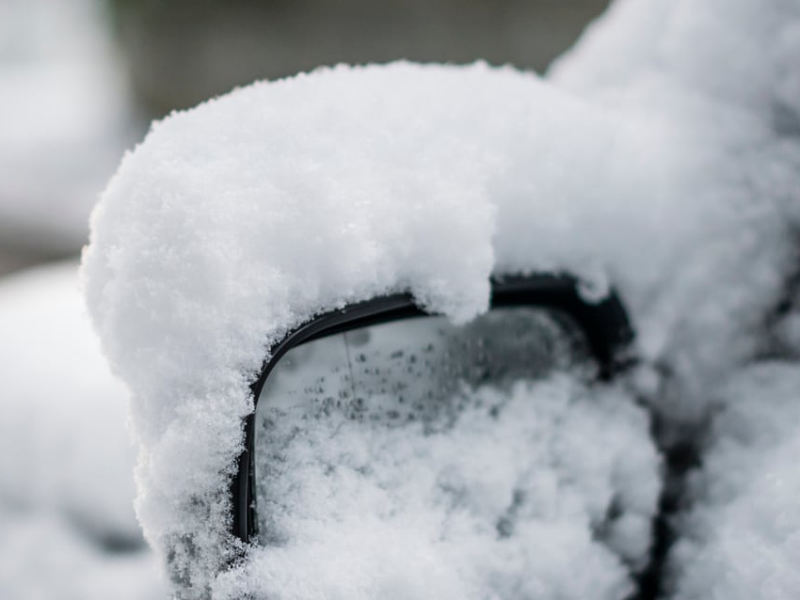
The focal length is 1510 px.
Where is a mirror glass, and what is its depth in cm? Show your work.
Location: (441, 494)
Edges: (226, 574), (645, 422)
Size in pixels = √((645 - 226)² + (574 - 422)²) = 446 px
Real size ≈ 17.0 cm
Depth = focal length × real size / size in pixels = 1510 × 17.0 / 446 = 57.6 cm
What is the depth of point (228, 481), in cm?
55.0
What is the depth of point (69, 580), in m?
0.71
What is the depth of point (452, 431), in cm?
58.3
